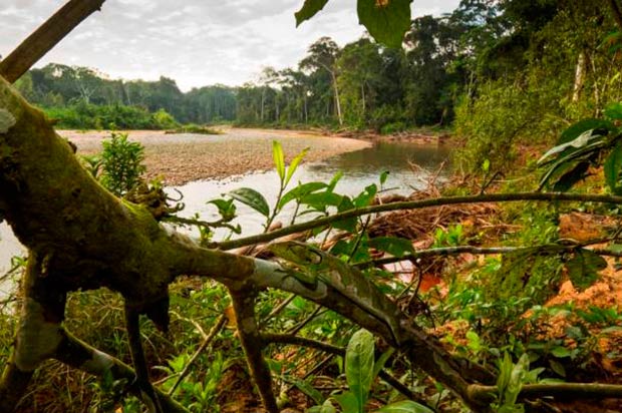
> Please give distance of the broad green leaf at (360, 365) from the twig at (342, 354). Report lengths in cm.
8.3 centimeters
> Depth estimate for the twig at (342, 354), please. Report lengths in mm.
1226 millimeters
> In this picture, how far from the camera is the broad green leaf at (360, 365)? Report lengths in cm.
115.2 centimeters
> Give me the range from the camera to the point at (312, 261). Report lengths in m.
1.178 meters
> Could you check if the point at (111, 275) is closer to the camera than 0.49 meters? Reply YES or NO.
NO
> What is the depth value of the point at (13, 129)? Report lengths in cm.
111.7 centimeters
